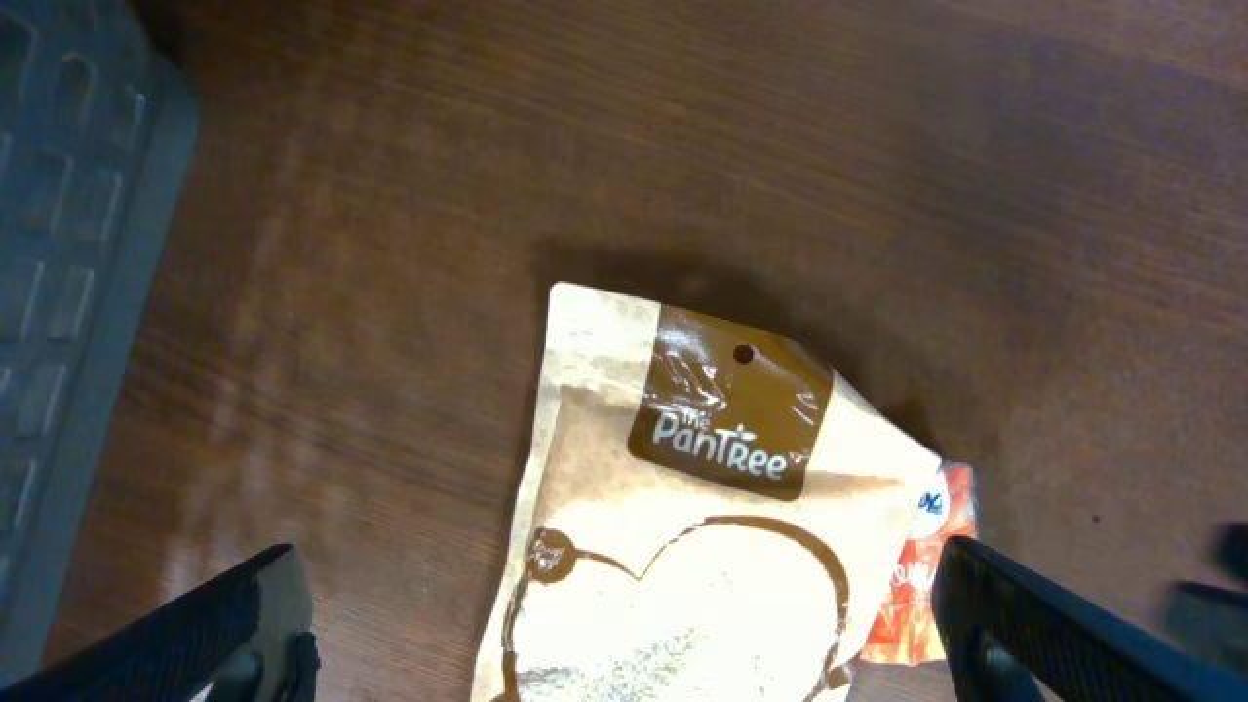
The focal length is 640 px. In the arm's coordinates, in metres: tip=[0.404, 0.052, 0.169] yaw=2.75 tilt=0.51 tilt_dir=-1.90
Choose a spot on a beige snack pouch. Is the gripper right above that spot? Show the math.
Beige snack pouch: at (722, 484)
Spot straight below the gripper: (636, 458)
Offset right in the image ≈ 0.033 m
Offset up in the image ≈ -0.009 m
Image right, in the arm's axes = (cos(yaw), sin(yaw)) = (cos(2.75), sin(2.75)) = (-0.924, 0.382)
Image up, in the arm's axes = (-sin(yaw), cos(yaw)) = (-0.382, -0.924)
Move = offset right × image right + offset up × image up = 0.033 × (-0.924, 0.382) + (-0.009) × (-0.382, -0.924) = (-0.027, 0.021) m
Target = tip + move = (0.404, 0.052) + (-0.027, 0.021) = (0.377, 0.073) m
Length of the move = √((-0.027)² + 0.021²) = 0.034 m
Lined up (within 0.02 m)? 0.034 ≥ 0.02, so no
